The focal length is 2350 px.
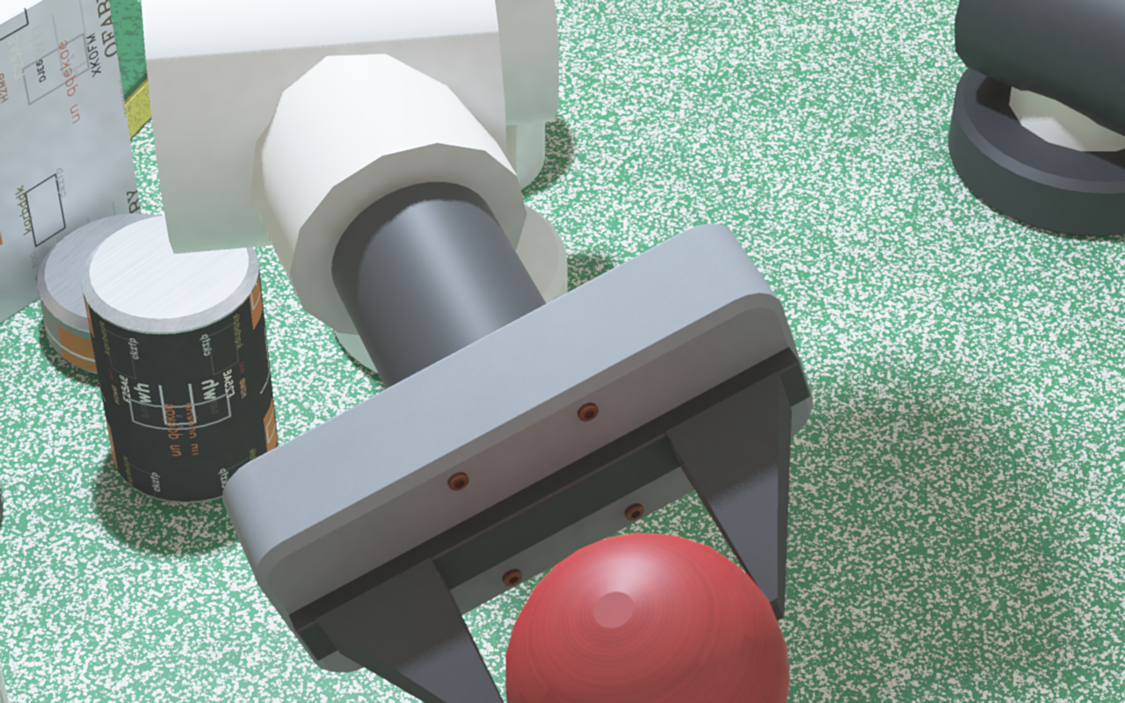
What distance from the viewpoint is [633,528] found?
3.361 ft

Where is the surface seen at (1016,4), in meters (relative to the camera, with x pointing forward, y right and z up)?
(1.124, 0.217, 0.166)

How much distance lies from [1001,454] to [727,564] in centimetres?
57.1

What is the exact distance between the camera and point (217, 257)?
98.6cm

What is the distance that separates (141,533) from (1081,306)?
458 mm

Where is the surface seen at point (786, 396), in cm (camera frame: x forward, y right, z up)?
(56.0, 5.3, -1.1)

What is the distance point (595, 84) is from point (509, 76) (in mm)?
279

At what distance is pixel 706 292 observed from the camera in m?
0.546

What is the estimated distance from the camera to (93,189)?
1.126 m

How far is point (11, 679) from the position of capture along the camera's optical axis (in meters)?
0.962

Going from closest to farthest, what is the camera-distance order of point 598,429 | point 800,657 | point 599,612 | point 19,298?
point 599,612
point 598,429
point 800,657
point 19,298

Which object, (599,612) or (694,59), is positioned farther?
(694,59)

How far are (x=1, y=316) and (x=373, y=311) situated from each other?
0.571 metres

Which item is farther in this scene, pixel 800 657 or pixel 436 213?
pixel 800 657

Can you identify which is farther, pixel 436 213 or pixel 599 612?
pixel 436 213

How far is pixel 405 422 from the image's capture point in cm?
54.7

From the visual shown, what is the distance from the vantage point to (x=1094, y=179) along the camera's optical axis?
3.762 ft

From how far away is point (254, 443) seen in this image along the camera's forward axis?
1026 millimetres

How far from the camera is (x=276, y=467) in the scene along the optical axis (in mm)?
550

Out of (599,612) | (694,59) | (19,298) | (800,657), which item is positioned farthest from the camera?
(694,59)

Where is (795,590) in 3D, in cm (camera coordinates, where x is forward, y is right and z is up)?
(99.9, 9.9, -10.2)

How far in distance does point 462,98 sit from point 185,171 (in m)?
0.076

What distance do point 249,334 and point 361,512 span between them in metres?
0.460
